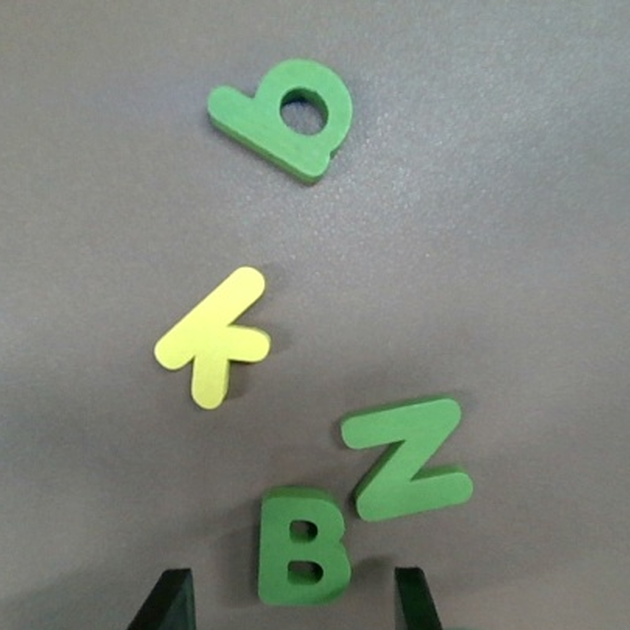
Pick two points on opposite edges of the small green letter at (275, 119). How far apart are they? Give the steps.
Physical span ≈ 2.5 cm
Endpoints: (256, 151), (311, 60)
Span in pixels = sqrt((311 - 256)^2 + (151 - 60)^2) = 106 px
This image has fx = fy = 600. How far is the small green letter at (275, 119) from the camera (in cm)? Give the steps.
Depth = focal length * physical span / span in pixels = 600 * 2.5 / 106 = 14.2 cm
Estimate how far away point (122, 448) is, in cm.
16.0
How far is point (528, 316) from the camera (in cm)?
16.0
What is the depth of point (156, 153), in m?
0.149
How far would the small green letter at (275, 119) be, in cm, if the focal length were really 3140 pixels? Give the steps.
Depth = focal length * physical span / span in pixels = 3140 * 2.5 / 106 = 74.1 cm
